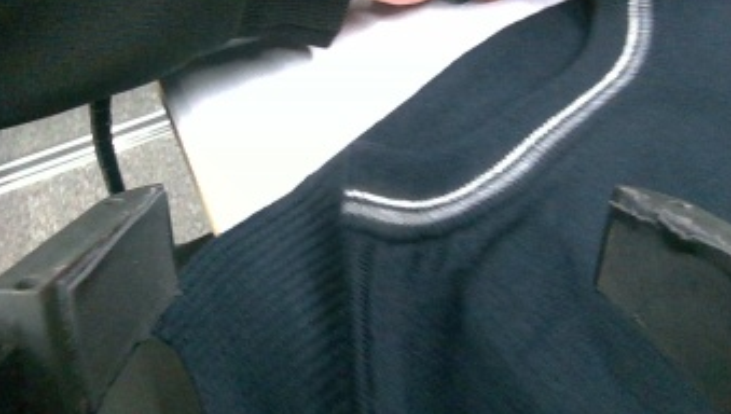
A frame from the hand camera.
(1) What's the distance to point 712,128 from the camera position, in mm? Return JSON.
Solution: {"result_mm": 171}
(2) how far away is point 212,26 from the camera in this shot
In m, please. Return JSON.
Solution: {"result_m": 0.174}
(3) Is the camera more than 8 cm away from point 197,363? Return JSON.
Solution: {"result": true}
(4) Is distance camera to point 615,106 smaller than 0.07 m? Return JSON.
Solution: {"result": false}
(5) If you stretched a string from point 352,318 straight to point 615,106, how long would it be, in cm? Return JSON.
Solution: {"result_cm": 12.8}
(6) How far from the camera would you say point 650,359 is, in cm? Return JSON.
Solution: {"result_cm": 12.5}
